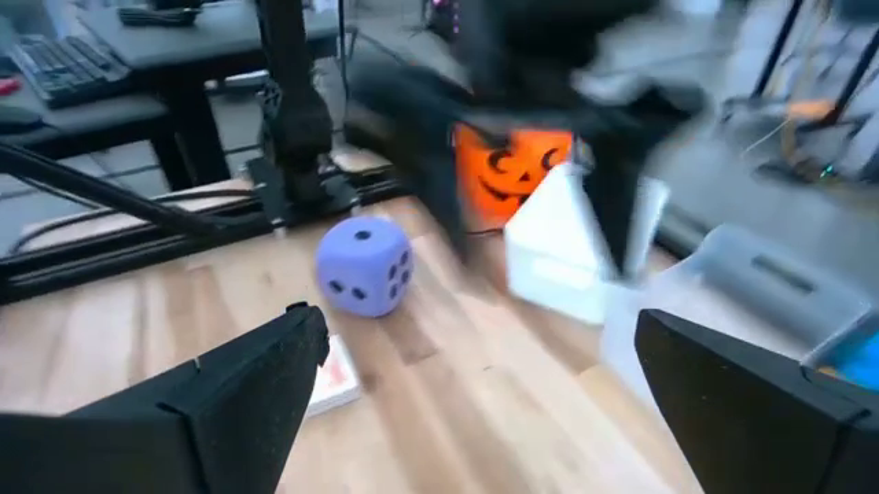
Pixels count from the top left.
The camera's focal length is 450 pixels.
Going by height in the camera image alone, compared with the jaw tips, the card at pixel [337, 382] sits lower.
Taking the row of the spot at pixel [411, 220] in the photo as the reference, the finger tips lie below it.
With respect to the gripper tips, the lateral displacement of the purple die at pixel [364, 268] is 3 in to the left.
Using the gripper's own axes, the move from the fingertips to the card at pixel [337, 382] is 4 in to the left, 8 in down and 9 in forward.
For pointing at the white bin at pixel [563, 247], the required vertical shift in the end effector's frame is down.
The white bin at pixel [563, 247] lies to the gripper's right.
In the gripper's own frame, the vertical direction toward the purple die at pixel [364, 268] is down.
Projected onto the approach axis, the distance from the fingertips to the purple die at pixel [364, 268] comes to 12 in.
